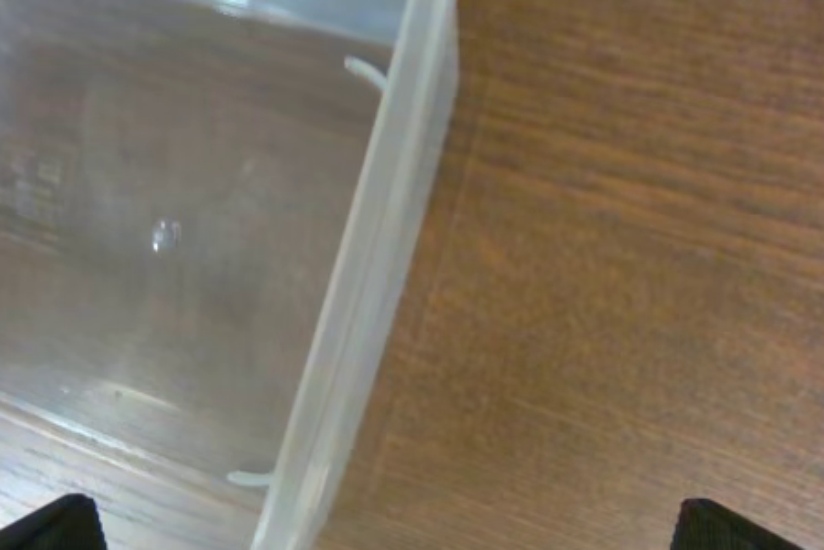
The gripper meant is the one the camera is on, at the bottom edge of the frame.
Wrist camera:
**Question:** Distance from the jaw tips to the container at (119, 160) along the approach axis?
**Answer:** 14.6 cm in the pointing direction.

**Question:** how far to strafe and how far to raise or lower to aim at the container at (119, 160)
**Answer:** Go 9.6 cm to the left and 3.0 cm up.

